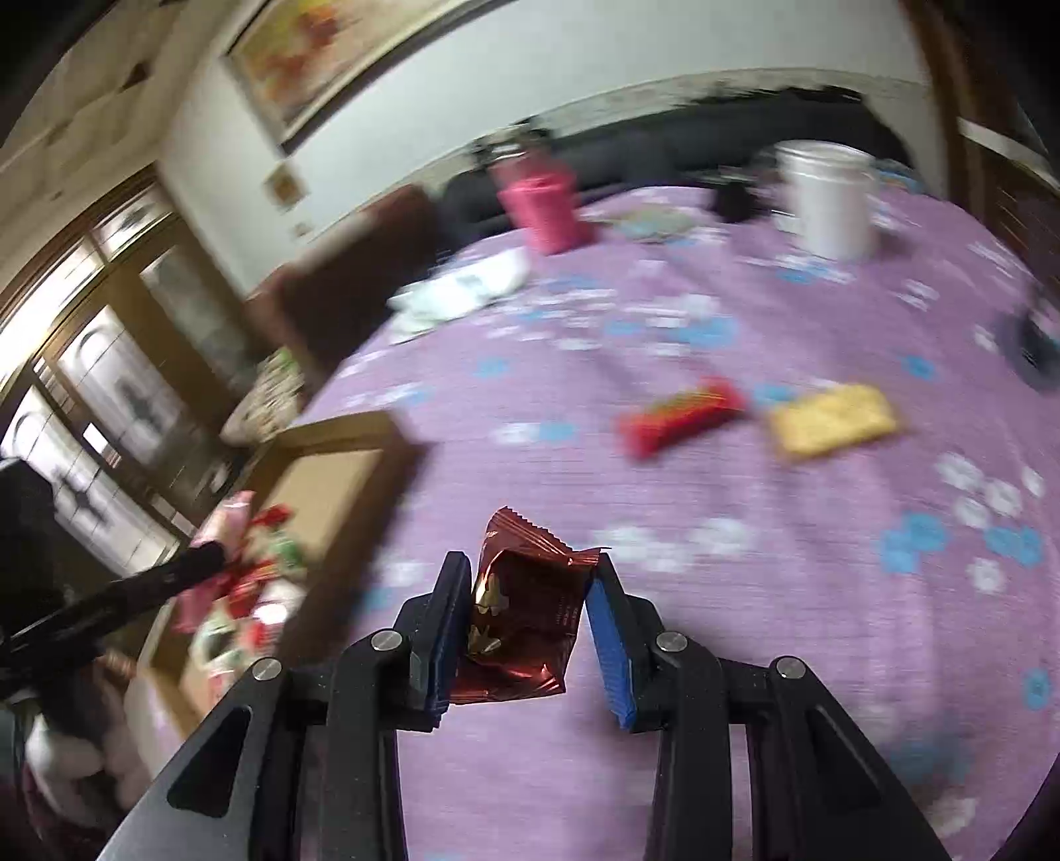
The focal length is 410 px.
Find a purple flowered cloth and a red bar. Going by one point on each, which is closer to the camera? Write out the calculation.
Purple flowered cloth: at (795, 596), depth ≈ 13.7 cm
Red bar: at (683, 414), depth ≈ 20.9 cm
Depths: 13.7 < 20.9
Closer: purple flowered cloth
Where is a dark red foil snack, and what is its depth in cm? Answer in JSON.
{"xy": [524, 609], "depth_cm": 10.3}
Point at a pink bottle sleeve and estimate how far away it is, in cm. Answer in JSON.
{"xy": [544, 205], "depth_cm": 43.8}
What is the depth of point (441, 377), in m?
0.379
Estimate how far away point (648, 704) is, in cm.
6.2
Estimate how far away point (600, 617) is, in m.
0.092
